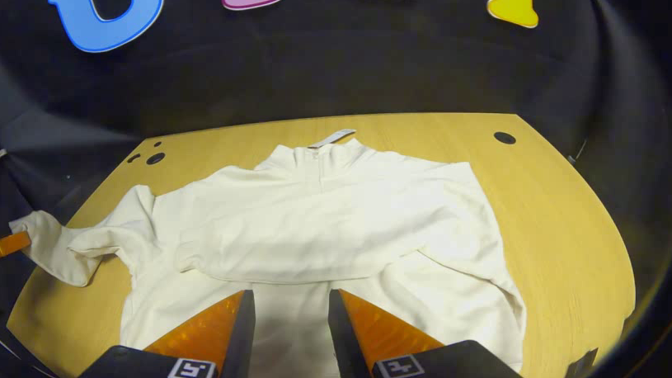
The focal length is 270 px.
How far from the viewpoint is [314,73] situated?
1.696 feet

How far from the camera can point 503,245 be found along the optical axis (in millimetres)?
310

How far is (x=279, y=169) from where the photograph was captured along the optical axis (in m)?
0.463

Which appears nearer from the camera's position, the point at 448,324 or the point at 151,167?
the point at 448,324

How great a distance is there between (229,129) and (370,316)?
65.6 centimetres

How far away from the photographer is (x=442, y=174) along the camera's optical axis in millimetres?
416

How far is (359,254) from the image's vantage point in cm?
30.1

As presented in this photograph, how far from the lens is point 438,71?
0.515 metres

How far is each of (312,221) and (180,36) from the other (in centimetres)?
48.4

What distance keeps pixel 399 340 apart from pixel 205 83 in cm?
61.9

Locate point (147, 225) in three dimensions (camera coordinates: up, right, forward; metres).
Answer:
(-0.073, -0.306, 0.352)

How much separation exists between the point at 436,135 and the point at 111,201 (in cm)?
74.4

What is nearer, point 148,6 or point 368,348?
point 368,348

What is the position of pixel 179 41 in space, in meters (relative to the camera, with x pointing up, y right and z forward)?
(0.346, -0.303, 0.391)

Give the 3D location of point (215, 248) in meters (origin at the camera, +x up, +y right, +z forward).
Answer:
(-0.094, -0.162, 0.329)

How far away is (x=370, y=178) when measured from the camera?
0.427m

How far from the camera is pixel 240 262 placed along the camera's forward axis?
30.7cm

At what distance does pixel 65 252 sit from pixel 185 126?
48.0 cm

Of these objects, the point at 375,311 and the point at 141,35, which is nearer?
the point at 375,311

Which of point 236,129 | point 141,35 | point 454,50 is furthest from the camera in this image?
point 236,129

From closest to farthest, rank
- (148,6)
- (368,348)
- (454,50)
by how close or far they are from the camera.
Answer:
(368,348) < (148,6) < (454,50)

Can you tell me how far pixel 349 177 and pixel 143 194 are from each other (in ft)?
1.297

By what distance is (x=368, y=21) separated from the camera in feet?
1.349
